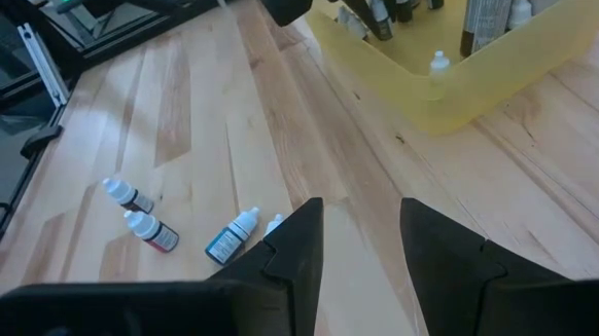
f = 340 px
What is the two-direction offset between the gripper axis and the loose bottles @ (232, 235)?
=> left by 0.083m and down by 0.087m
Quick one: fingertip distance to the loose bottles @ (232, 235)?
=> 0.165m
